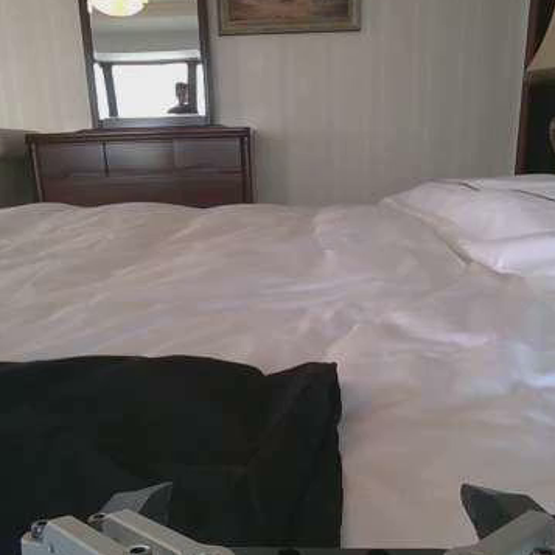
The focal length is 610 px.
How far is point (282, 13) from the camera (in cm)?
336.7
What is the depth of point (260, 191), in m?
3.696
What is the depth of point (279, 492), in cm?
30.4
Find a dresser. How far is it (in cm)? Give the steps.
Location: (188, 165)
Edge pixels: (33, 166), (251, 166)
Apparent size = 251 - 33 = 218 px
Actual size ~ 114.0 cm
Depth = focal length * actual size / apparent size = 610 * 114.0 / 218 = 319.0 cm
